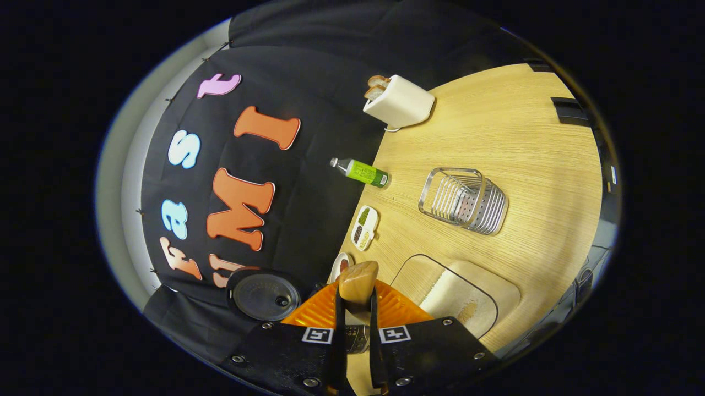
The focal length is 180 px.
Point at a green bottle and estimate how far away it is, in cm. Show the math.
Location: (356, 169)
Endpoints: (330, 161), (388, 180)
Apparent size = sqrt((388 - 330)^2 + (180 - 161)^2) = 61 px
Real size ≈ 20.0 cm
Distance from the camera = focal length * real size / apparent size = 180 * 20.0 / 61 = 59.0 cm
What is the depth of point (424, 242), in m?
0.36
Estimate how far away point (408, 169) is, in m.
0.50
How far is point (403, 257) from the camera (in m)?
0.41
